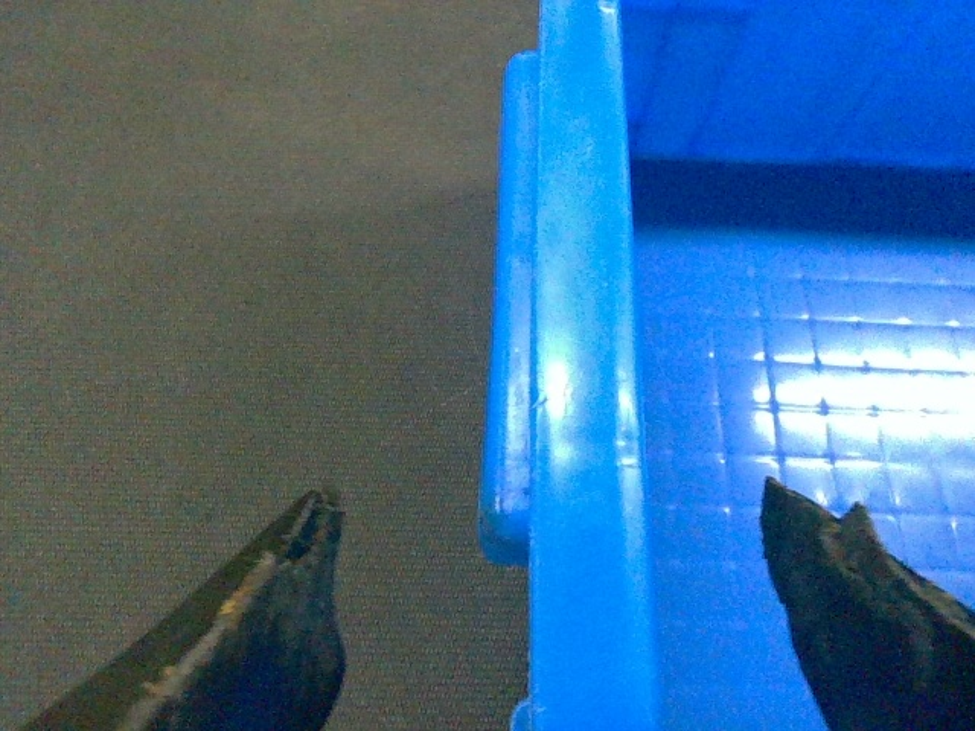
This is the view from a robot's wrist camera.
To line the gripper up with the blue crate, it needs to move 9.8 cm right.
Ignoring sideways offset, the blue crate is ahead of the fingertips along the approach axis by 18.6 cm.
